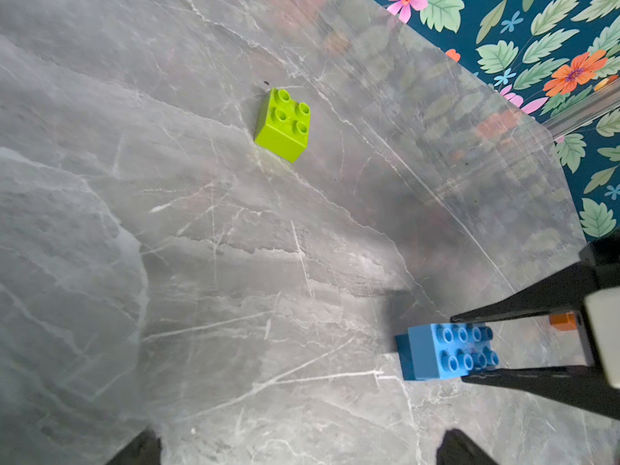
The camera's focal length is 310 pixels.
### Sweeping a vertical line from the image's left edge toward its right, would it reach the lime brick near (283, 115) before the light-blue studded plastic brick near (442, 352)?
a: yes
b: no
a

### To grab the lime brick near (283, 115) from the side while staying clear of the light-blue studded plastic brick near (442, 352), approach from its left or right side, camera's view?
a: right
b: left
b

